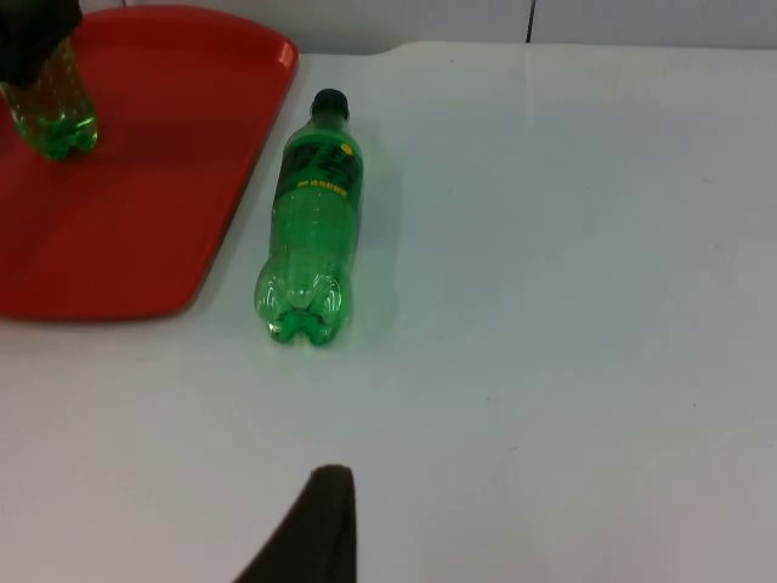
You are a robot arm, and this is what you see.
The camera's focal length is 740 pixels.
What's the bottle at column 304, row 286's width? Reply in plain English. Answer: Somewhere near 5.9cm.
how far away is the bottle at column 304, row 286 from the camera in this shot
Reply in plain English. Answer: 46.2cm from the camera.
